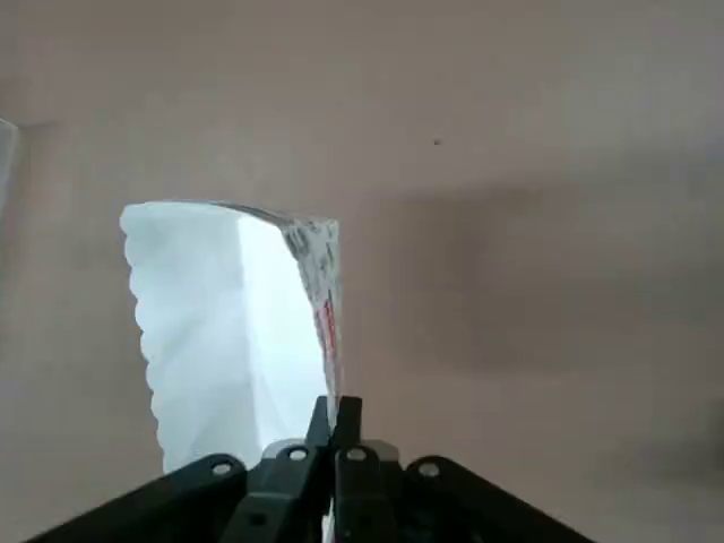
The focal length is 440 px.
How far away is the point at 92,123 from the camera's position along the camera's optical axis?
34.8 centimetres

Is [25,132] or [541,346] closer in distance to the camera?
[541,346]

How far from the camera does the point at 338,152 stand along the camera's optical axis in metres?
0.319

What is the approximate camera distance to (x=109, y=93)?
34.0cm

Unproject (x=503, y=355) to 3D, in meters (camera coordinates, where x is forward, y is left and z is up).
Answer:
(0.329, -0.105, -0.059)

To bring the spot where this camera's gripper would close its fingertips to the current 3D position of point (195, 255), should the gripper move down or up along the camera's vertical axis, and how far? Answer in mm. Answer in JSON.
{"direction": "up", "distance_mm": 60}

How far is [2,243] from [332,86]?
32.5 cm

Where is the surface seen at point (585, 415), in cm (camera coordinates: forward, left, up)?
(32.8, -16.7, -10.4)

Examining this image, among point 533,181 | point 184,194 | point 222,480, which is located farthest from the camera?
point 184,194

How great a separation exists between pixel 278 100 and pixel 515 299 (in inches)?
8.87

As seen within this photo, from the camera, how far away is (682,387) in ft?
1.022

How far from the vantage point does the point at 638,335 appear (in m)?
0.309

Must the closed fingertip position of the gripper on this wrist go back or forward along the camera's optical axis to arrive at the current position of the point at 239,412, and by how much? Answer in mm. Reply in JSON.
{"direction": "forward", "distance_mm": 37}

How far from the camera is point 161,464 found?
1.334 feet

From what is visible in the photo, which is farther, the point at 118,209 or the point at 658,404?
the point at 118,209

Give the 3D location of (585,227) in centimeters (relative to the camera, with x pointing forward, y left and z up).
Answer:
(30.1, -15.3, 3.4)

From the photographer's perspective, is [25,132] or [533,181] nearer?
[533,181]

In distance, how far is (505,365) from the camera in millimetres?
331

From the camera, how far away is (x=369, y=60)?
30.3 cm

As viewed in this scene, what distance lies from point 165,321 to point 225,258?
1.42 inches

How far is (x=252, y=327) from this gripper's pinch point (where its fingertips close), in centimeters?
5.7

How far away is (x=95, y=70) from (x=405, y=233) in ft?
0.893

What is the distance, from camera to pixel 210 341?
18.4 centimetres

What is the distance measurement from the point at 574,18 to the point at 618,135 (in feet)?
0.260

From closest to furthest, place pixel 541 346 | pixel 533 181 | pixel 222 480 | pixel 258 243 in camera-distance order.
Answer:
pixel 222 480, pixel 258 243, pixel 533 181, pixel 541 346

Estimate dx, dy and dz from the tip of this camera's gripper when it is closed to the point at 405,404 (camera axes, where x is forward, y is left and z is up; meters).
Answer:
(0.195, -0.041, -0.051)

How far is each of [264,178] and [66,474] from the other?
361 mm
